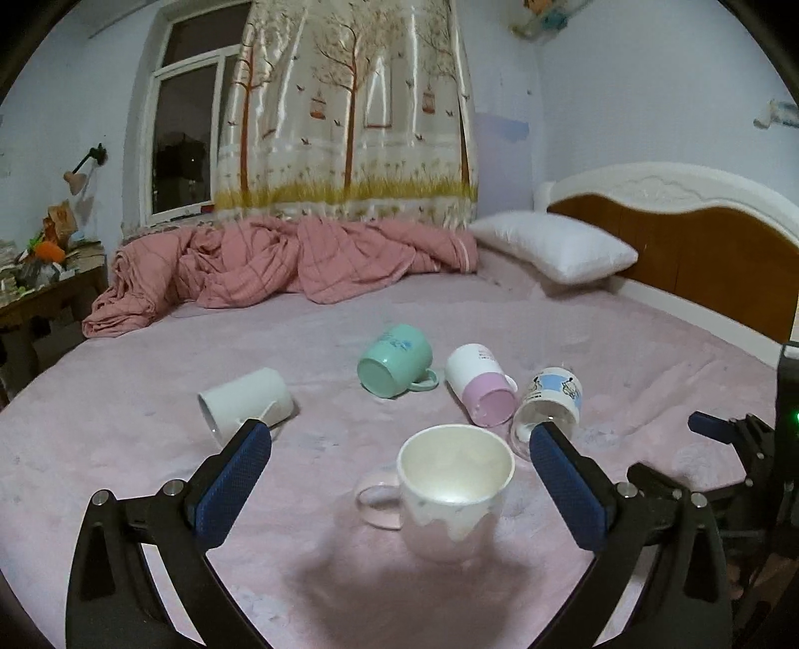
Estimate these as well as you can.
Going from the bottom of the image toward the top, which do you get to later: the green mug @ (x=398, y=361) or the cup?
the green mug
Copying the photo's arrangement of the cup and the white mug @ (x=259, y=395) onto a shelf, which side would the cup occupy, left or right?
right
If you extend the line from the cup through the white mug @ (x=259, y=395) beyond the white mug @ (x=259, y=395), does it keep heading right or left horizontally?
left
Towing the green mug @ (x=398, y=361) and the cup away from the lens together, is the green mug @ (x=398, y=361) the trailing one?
no
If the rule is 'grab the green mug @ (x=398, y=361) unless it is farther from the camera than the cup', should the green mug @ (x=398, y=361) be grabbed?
no
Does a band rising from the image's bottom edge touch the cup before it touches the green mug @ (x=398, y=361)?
yes
